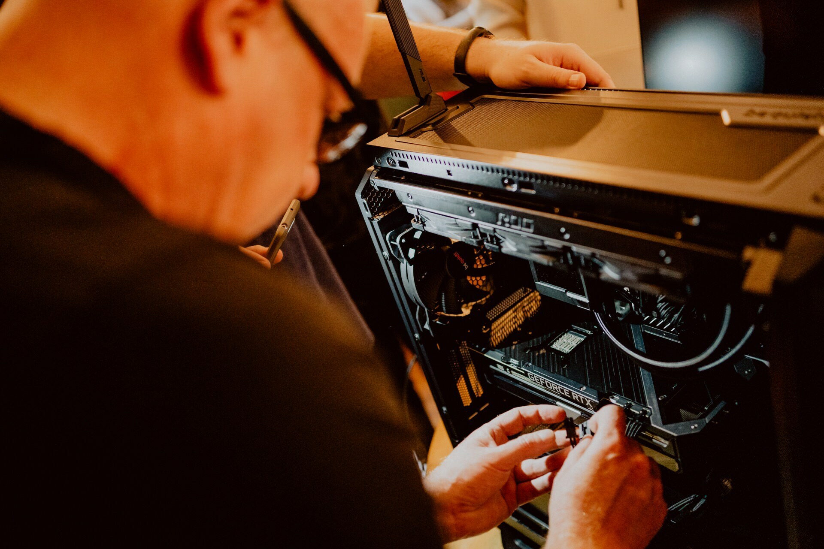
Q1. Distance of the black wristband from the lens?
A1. 63.8 centimetres

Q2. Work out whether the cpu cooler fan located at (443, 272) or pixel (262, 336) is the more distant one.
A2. The cpu cooler fan located at (443, 272)

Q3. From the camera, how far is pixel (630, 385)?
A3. 55.4 centimetres

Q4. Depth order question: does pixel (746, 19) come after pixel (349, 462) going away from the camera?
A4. Yes

